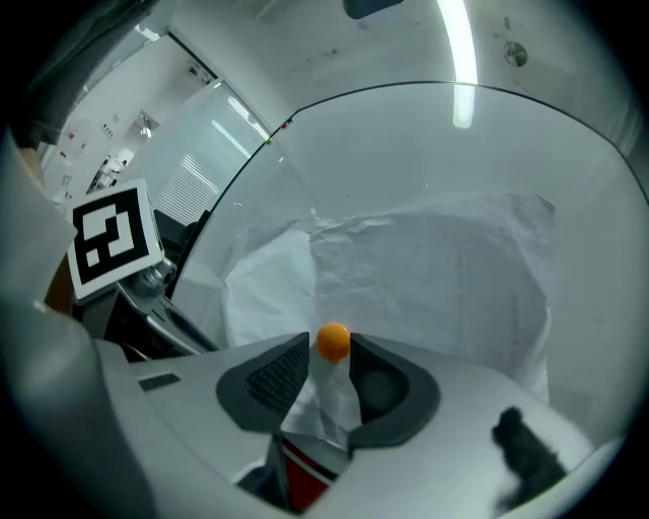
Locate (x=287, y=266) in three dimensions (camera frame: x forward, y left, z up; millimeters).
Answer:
(168, 44, -8)

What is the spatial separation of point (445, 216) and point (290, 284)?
0.163 m

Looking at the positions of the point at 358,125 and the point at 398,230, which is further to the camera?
the point at 358,125

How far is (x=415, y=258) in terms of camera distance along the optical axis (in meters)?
0.112

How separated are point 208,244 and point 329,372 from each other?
14.75 inches

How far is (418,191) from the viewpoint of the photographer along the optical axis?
137 millimetres

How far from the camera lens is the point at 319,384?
103 millimetres

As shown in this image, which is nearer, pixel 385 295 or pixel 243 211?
pixel 385 295

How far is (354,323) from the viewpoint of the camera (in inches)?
4.50

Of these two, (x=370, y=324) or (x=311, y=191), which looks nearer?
(x=370, y=324)

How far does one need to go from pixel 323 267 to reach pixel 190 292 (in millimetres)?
337

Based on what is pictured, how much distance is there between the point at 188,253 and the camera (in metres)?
0.372

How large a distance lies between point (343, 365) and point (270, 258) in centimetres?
14.0

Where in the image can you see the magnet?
(333, 341)

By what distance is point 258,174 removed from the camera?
34.0 centimetres

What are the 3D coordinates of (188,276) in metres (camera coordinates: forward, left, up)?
(0.312, 0.358, -0.045)

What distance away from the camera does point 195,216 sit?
33.28 inches

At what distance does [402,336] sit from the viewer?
9.6cm
